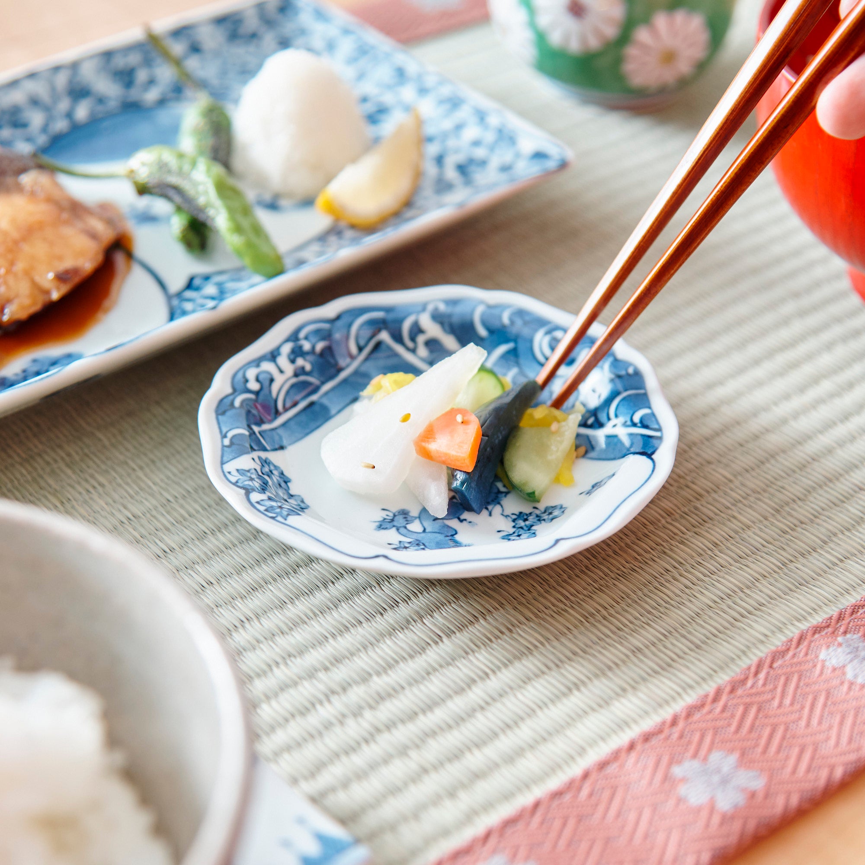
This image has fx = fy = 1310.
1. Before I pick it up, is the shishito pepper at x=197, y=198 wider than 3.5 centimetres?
nope
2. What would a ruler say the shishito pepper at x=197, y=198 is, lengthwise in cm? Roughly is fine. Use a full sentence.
In real life, the shishito pepper at x=197, y=198 is about 8 centimetres long.
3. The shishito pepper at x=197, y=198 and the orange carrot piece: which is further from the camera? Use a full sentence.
Checking the shishito pepper at x=197, y=198 against the orange carrot piece, the farther from the camera turns out to be the shishito pepper.
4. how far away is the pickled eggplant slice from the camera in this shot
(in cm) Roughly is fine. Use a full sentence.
The range from the camera to the pickled eggplant slice is 30 centimetres.
